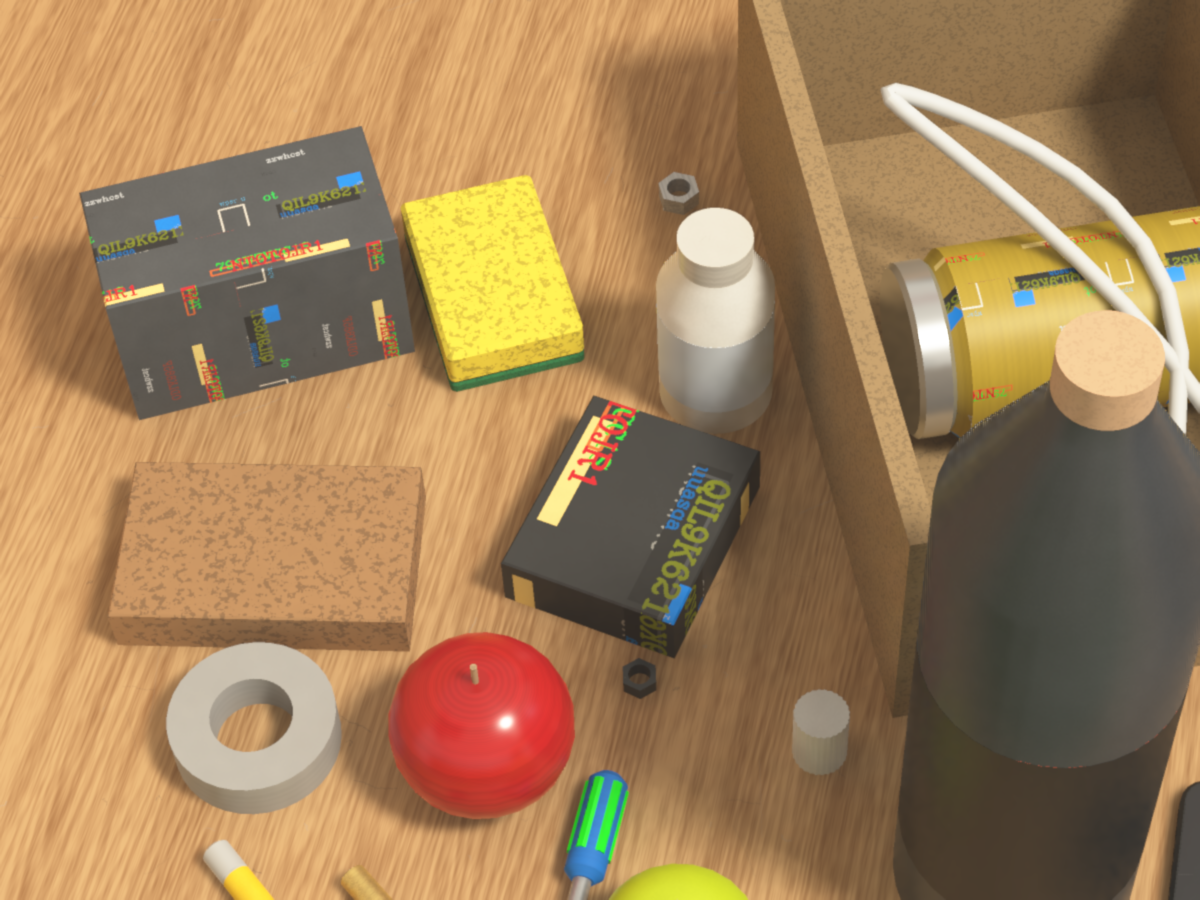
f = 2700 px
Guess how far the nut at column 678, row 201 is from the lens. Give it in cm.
118.0 cm

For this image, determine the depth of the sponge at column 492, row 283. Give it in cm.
113.6 cm

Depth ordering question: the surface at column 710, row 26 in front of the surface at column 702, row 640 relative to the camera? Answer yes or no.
no

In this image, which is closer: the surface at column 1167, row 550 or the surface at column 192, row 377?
the surface at column 1167, row 550

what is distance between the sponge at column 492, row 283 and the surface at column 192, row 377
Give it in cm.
13.1 cm

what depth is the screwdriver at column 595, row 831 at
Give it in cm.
99.4 cm

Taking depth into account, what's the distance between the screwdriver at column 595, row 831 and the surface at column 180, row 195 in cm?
31.7 cm

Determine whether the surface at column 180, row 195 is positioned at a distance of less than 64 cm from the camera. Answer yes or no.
no

